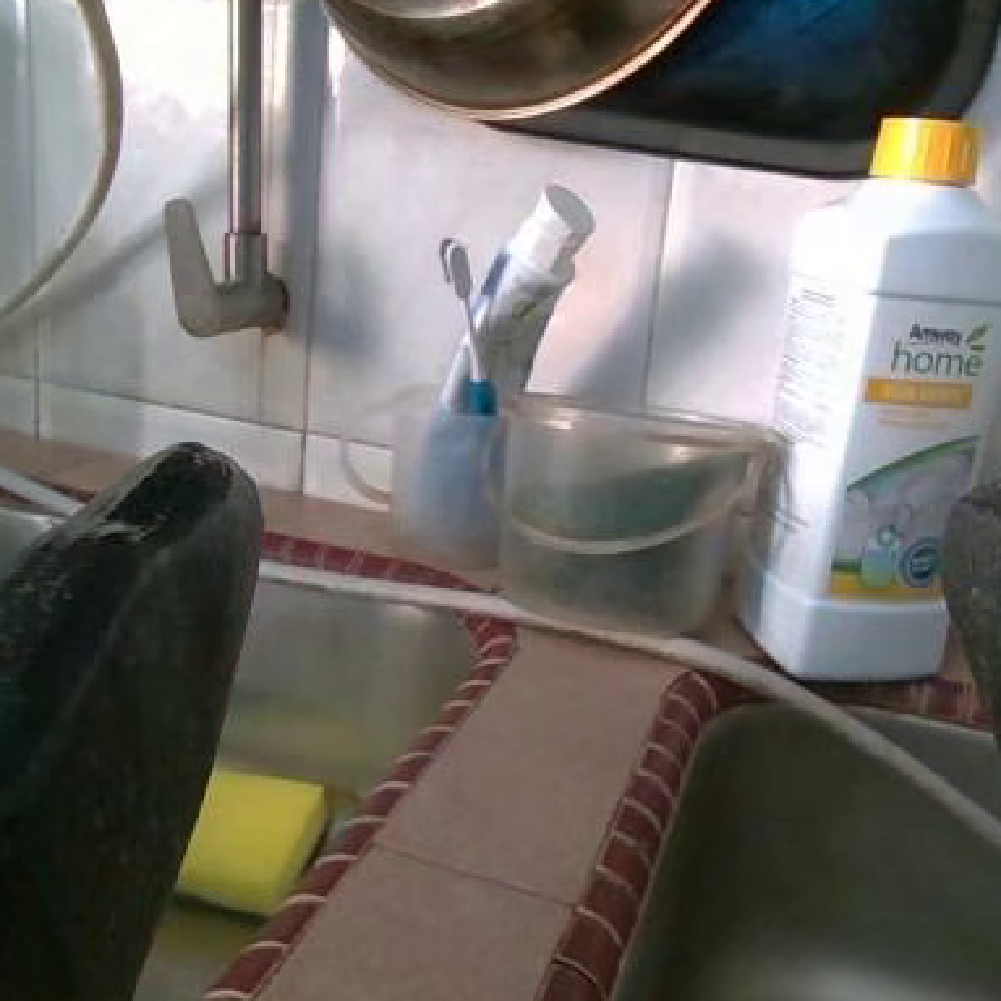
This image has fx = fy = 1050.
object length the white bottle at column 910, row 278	227 millimetres
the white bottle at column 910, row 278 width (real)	84 millimetres
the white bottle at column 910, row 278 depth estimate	392 millimetres
